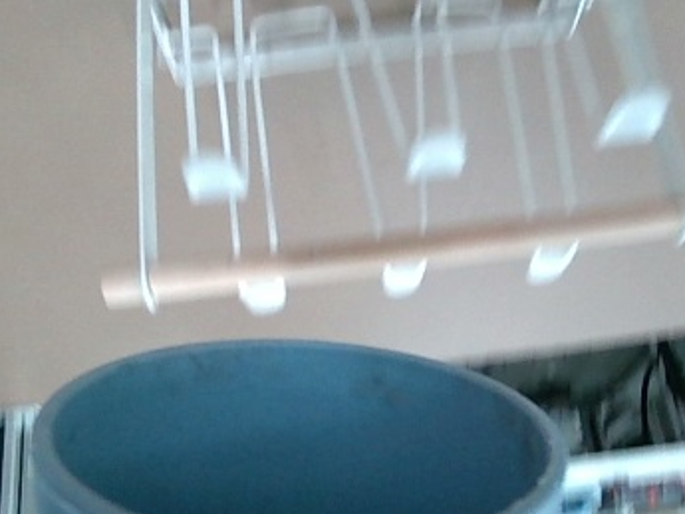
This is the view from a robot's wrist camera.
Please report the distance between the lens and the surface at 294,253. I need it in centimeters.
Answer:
30.1
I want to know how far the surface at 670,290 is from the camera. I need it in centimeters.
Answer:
83.9
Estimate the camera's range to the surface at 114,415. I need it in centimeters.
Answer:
13.3
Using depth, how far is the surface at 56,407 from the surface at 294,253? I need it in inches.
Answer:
7.5
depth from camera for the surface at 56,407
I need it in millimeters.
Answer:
115
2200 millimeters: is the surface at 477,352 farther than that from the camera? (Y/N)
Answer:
N
